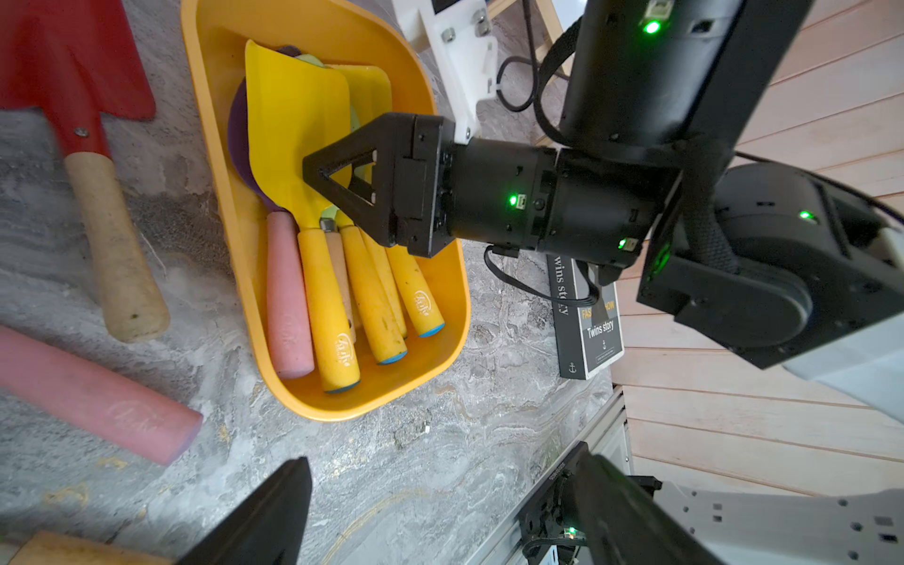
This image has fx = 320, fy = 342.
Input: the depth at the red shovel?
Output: 15.8 cm
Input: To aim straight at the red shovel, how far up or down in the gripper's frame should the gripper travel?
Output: Up 11.1 cm
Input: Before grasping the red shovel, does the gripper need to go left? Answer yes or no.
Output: Yes
